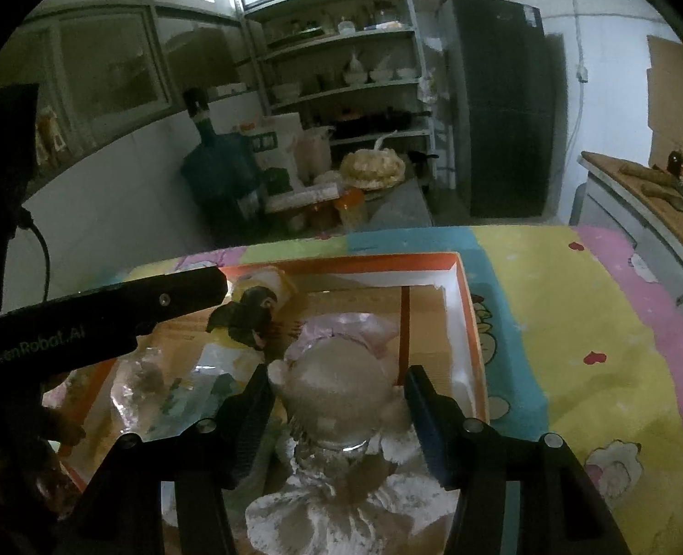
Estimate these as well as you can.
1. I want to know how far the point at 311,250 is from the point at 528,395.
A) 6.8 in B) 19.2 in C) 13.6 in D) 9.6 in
D)
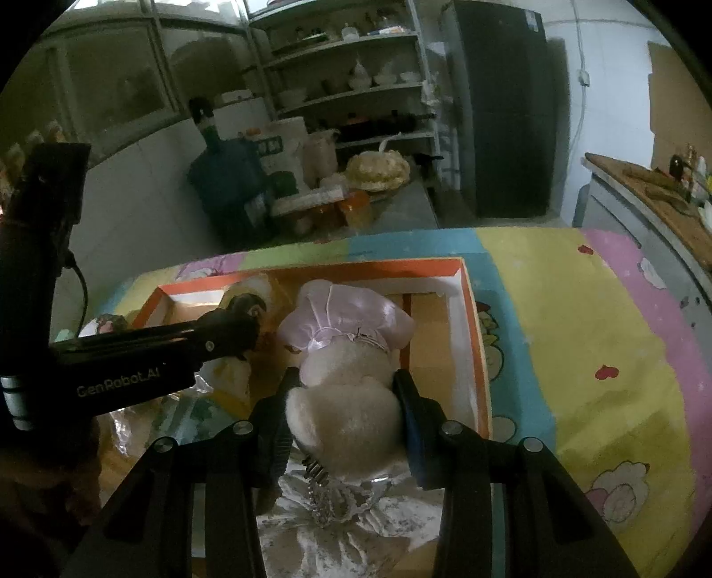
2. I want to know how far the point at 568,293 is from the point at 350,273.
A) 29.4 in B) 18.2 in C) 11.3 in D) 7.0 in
D)
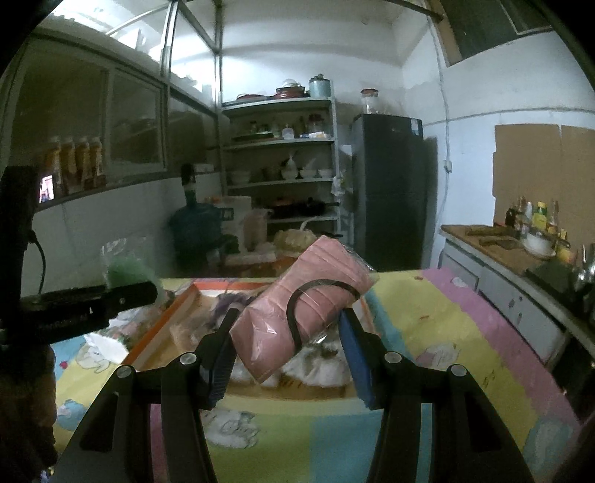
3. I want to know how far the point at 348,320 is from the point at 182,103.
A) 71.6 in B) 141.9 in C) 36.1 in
A)
